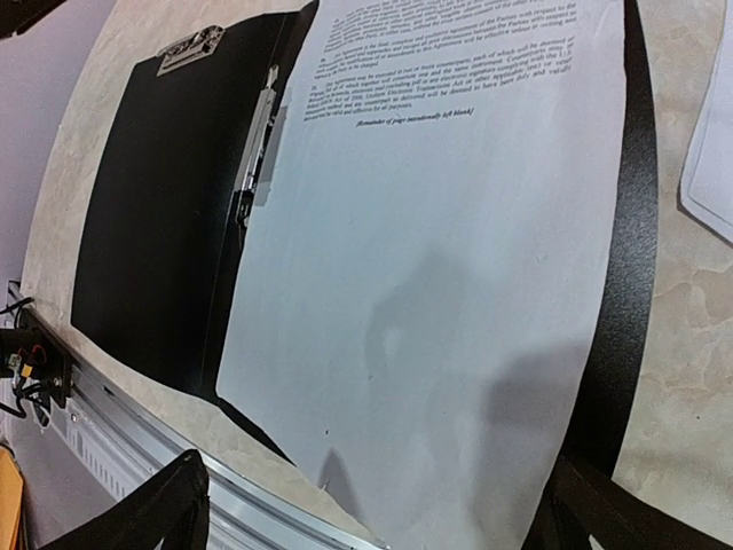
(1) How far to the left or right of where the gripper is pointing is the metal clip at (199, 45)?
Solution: Should be 0.158 m left.
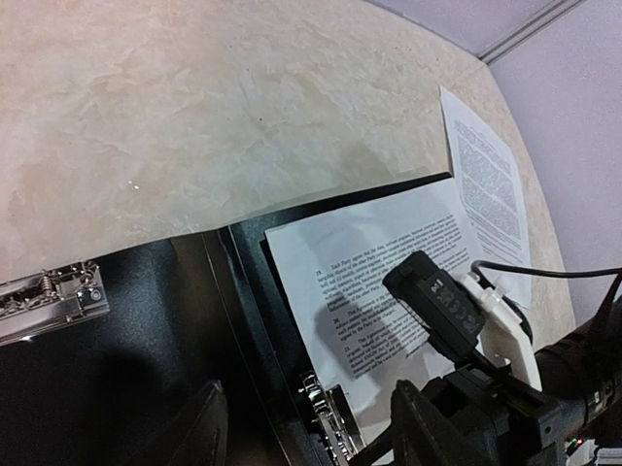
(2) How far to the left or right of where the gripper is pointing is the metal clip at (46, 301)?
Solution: Should be 0.144 m left.
